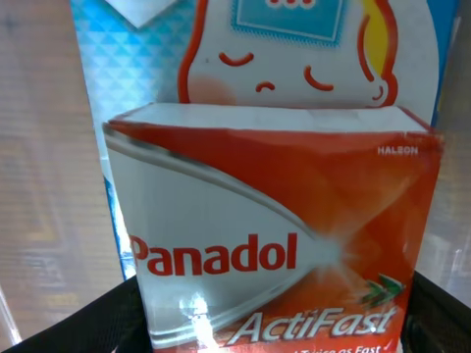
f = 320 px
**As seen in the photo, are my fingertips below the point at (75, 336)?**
No.

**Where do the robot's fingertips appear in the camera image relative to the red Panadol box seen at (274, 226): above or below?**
The robot's fingertips appear below the red Panadol box seen at (274, 226) in the camera image.

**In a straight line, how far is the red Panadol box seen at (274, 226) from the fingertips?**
3.6 centimetres in a straight line.

